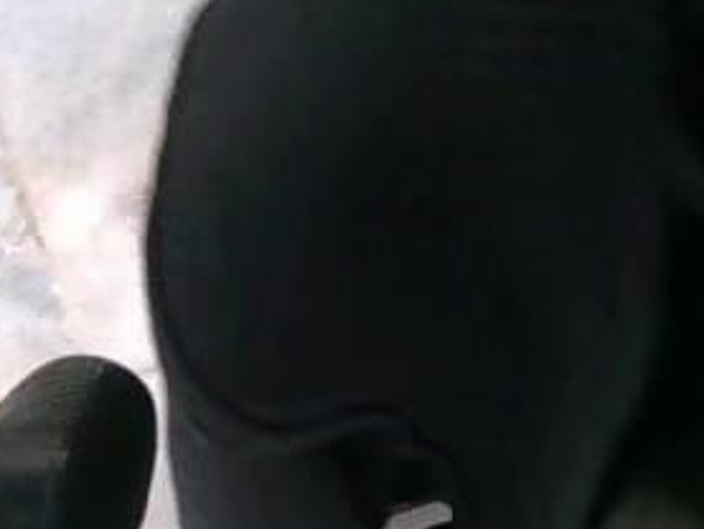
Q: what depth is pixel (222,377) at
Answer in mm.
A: Estimated at 99 millimeters.
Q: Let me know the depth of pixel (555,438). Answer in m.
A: Roughly 0.084 meters from the viewpoint.
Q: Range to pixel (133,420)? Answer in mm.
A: Close to 96 millimeters.
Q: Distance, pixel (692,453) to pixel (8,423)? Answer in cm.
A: The distance is about 5.7 centimeters.
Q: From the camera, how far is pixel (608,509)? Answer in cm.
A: 9.1 centimeters from the camera.
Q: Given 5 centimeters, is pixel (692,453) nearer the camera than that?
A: Nope
